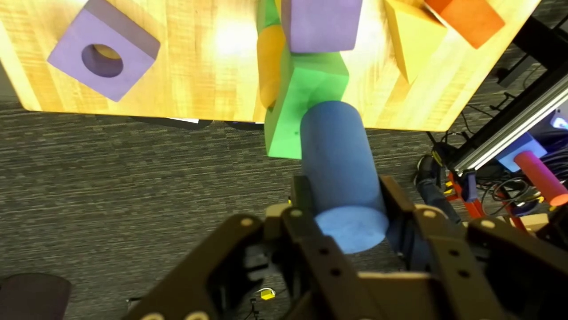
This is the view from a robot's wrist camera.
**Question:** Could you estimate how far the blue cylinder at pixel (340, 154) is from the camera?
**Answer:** ~163 millimeters

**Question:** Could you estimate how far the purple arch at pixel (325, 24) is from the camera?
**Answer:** ~171 millimeters

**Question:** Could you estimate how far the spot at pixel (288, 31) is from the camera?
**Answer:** ~176 millimeters

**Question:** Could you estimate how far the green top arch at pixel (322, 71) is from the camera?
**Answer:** ~194 millimeters

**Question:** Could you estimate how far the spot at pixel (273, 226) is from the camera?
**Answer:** ~123 millimeters

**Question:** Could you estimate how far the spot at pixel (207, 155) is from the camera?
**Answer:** ~2093 millimeters

